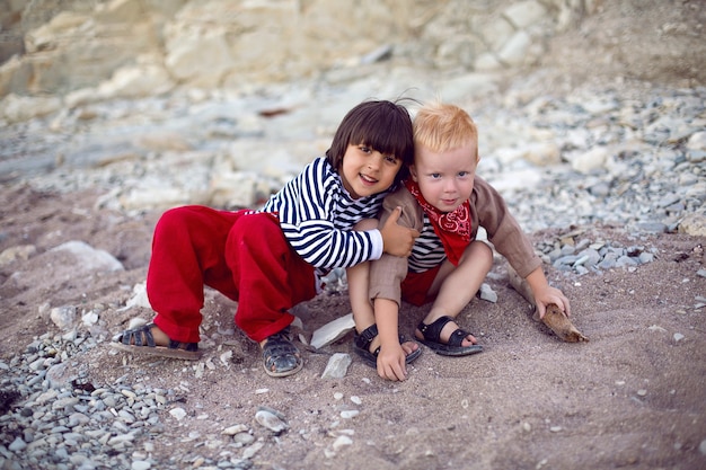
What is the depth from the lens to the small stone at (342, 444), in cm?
204.1
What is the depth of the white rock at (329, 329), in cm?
280.7
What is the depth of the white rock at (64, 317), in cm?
301.2
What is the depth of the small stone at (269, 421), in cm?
220.3
